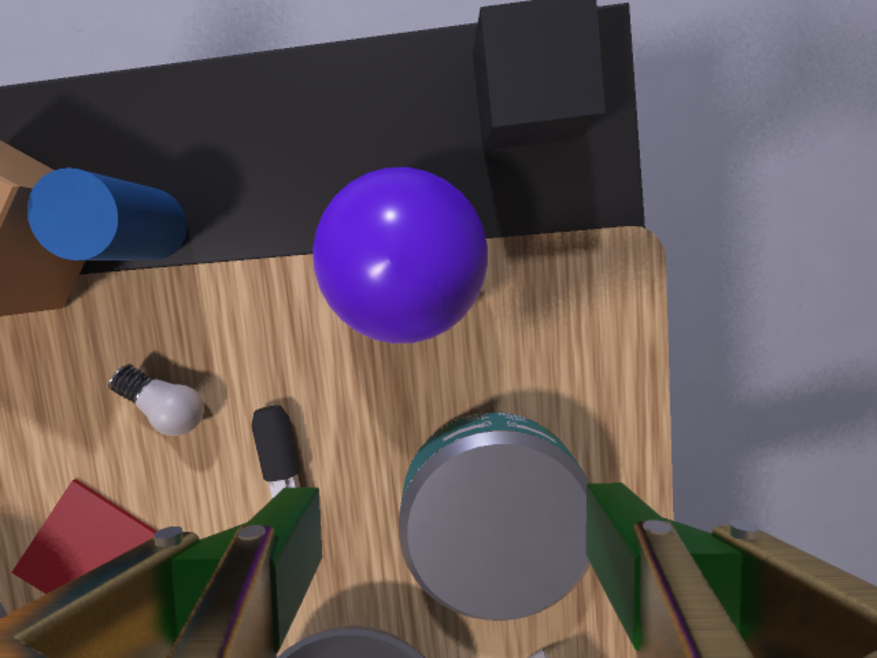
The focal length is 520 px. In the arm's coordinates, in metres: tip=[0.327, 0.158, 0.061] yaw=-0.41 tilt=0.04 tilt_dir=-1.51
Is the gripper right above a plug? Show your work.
Plug: pixel (276, 447)
Where the gripper would land: (445, 390)
Gap right in the image ≈ -0.076 m
Gap up in the image ≈ -0.021 m
Image right, in the arm's axes = (cos(yaw), sin(yaw)) = (cos(-0.41), sin(-0.41)) = (0.917, -0.399)
Image up, in the arm's axes = (-sin(yaw), cos(yaw)) = (0.399, 0.917)
Move = gap right × image right + gap up × image up = -0.076 × (0.917, -0.399) + (-0.021) × (0.399, 0.917) = (-0.078, 0.011) m
Goal = tip + move = (0.327, 0.158) + (-0.078, 0.011) = (0.249, 0.169) m
Distance to move = √((-0.078)² + 0.011²) = 0.079 m
Lined up (within 0.02 m)? 0.079 ≥ 0.02, so no
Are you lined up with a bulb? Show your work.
Bulb: pixel (159, 400)
Where the gripper would land: (445, 390)
Gap right in the image ≈ -0.123 m
Gap up in the image ≈ 0.003 m
Image right, in the arm's axes = (cos(yaw), sin(yaw)) = (cos(-0.41), sin(-0.41)) = (0.917, -0.399)
Image up, in the arm's axes = (-sin(yaw), cos(yaw)) = (0.399, 0.917)
Move = gap right × image right + gap up × image up = -0.123 × (0.917, -0.399) + 0.003 × (0.399, 0.917) = (-0.112, 0.052) m
Goal = tip + move = (0.327, 0.158) + (-0.112, 0.052) = (0.215, 0.210) m
Distance to move = √((-0.112)² + 0.052²) = 0.123 m
Lined up (within 0.02 m)? 0.123 ≥ 0.02, so no
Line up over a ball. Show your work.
Ball: pixel (400, 255)
Where the gripper would land: (445, 390)
Gap right in the image ≈ -0.014 m
Gap up in the image ≈ 0.062 m
Image right, in the arm's axes = (cos(yaw), sin(yaw)) = (cos(-0.41), sin(-0.41)) = (0.917, -0.399)
Image up, in the arm's axes = (-sin(yaw), cos(yaw)) = (0.399, 0.917)
Move = gap right × image right + gap up × image up = -0.014 × (0.917, -0.399) + 0.062 × (0.399, 0.917) = (0.012, 0.062) m
Goal = tip + move = (0.327, 0.158) + (0.012, 0.062) = (0.339, 0.220) m
Distance to move = √(0.012² + 0.062²) = 0.063 m
Lined up before the move (within 0.02 m)? 0.063 ≥ 0.02, so no
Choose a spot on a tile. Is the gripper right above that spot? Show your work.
Tile: pixel (78, 539)
Where the gripper would land: (445, 390)
Gap right in the image ≈ -0.177 m
Gap up in the image ≈ -0.068 m
Image right, in the arm's axes = (cos(yaw), sin(yaw)) = (cos(-0.41), sin(-0.41)) = (0.917, -0.399)
Image up, in the arm's axes = (-sin(yaw), cos(yaw)) = (0.399, 0.917)
Move = gap right × image right + gap up × image up = -0.177 × (0.917, -0.399) + (-0.068) × (0.399, 0.917) = (-0.189, 0.008) m
Goal = tip + move = (0.327, 0.158) + (-0.189, 0.008) = (0.138, 0.166) m
Distance to move = √((-0.189)² + 0.008²) = 0.189 m
Lined up (within 0.02 m)? 0.189 ≥ 0.02, so no
